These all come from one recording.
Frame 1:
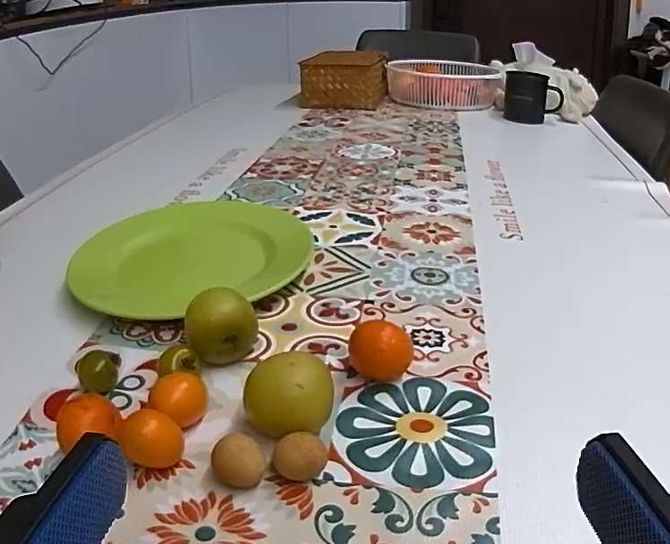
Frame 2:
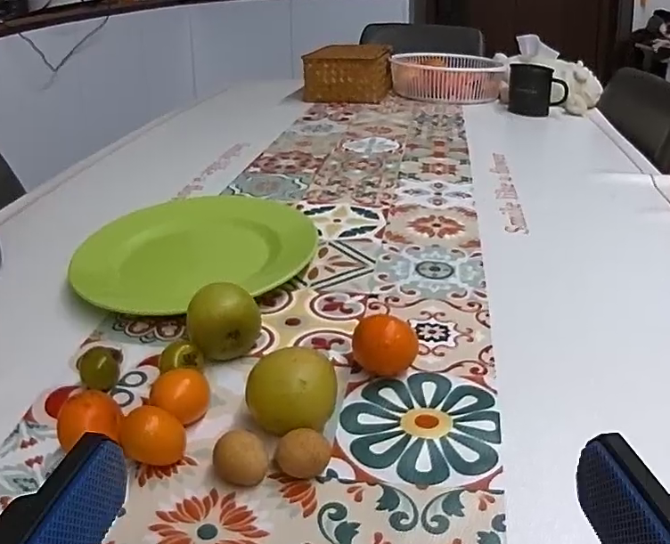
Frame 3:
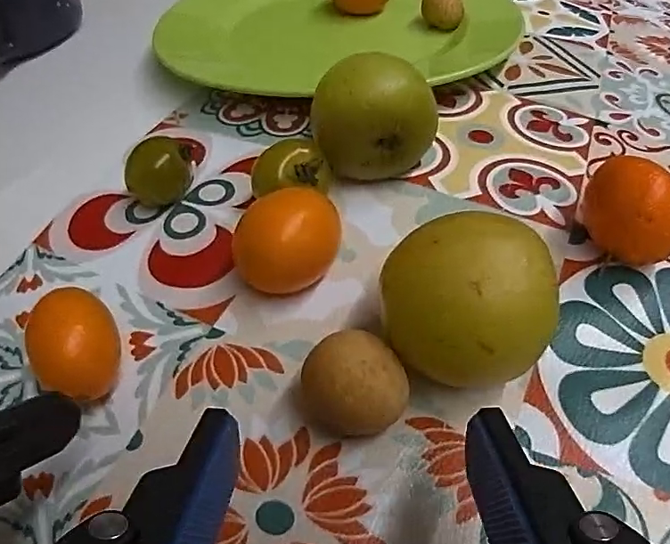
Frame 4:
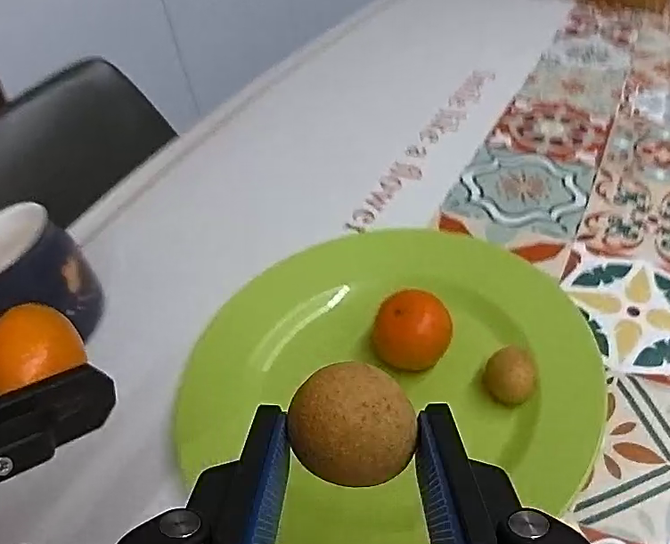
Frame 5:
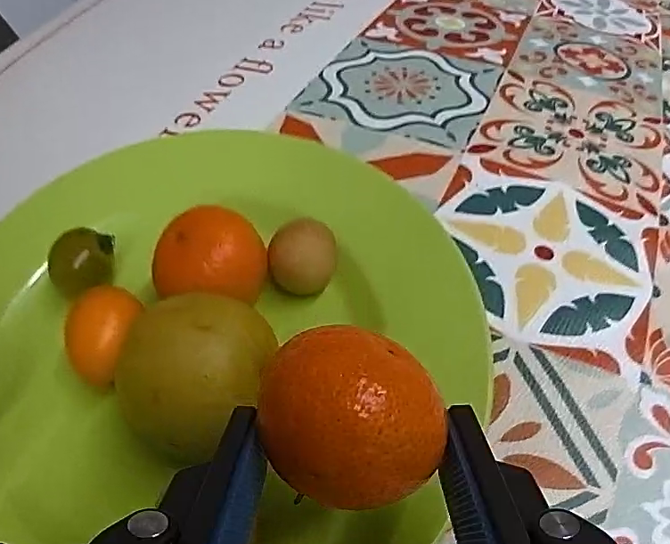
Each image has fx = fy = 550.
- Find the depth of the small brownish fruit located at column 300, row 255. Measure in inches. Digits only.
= 7.3
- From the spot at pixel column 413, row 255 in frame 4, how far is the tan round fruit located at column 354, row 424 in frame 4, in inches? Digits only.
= 8.9
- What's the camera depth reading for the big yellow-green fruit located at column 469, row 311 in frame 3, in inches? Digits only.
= 5.0
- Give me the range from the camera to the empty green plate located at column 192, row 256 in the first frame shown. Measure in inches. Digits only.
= 19.1
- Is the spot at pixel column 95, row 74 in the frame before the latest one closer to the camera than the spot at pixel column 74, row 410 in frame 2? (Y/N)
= N
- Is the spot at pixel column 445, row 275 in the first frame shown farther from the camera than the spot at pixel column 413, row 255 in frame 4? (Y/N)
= Y
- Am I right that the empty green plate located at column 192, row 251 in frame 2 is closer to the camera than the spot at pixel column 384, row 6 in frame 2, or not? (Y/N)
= Y
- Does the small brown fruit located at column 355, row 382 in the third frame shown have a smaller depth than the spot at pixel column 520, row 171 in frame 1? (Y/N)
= Y
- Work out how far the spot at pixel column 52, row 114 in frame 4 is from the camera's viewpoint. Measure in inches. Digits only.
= 19.2
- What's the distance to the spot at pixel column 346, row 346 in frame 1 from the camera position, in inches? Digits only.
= 14.7
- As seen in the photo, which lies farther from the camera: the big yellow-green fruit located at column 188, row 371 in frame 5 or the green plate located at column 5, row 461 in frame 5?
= green plate
